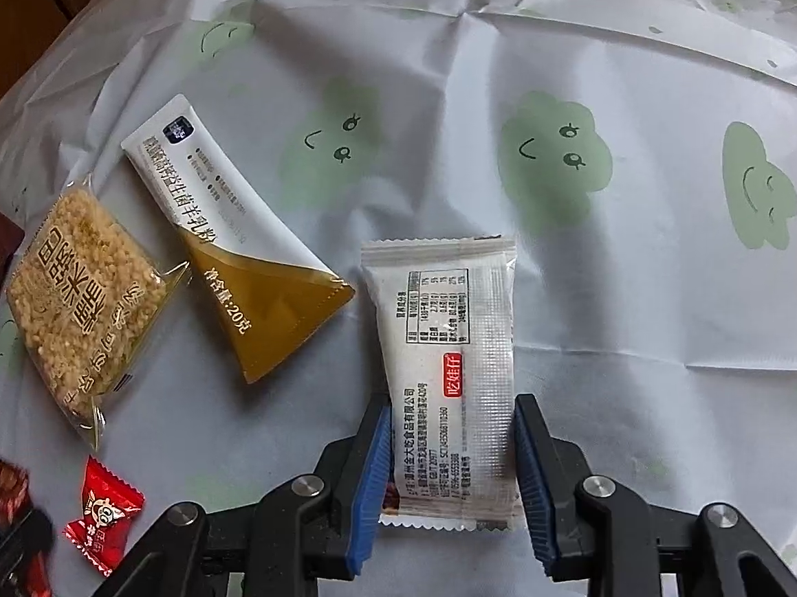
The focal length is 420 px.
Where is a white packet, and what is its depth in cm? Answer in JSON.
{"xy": [448, 371], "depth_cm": 11.8}
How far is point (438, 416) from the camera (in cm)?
11.4
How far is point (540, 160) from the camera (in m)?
0.152
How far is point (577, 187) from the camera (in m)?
0.147
